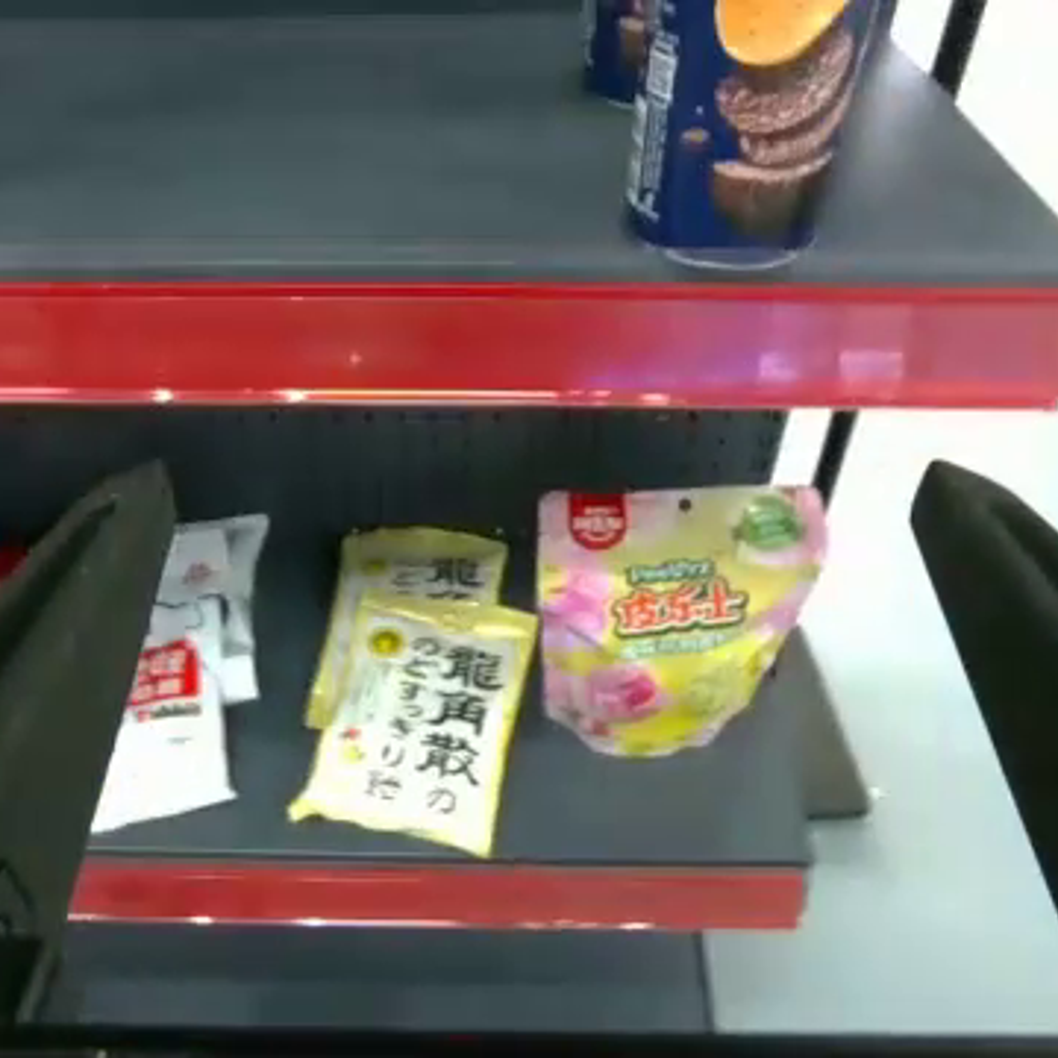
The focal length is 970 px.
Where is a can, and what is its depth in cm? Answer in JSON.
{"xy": [756, 60], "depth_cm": 27.1}
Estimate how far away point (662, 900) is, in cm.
62.9
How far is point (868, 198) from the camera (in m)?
0.350
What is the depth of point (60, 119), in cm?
43.2
